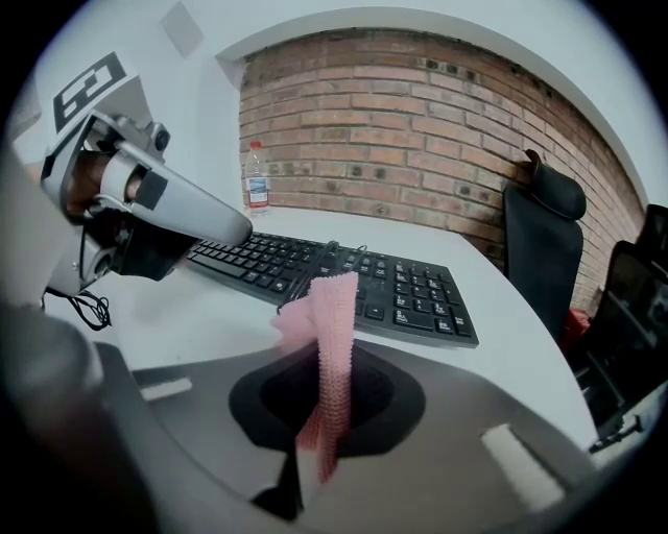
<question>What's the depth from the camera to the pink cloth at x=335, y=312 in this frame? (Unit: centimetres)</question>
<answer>around 8.3 centimetres</answer>
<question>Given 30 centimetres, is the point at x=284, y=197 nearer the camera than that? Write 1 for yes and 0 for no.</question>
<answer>0</answer>
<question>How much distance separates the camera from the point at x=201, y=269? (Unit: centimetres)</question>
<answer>around 17.9 centimetres</answer>
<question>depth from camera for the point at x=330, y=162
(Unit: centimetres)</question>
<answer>around 49.1 centimetres</answer>
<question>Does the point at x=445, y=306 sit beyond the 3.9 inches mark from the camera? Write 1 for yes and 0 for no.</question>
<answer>1</answer>
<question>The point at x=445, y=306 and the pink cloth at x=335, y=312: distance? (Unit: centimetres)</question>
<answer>around 12.1 centimetres</answer>
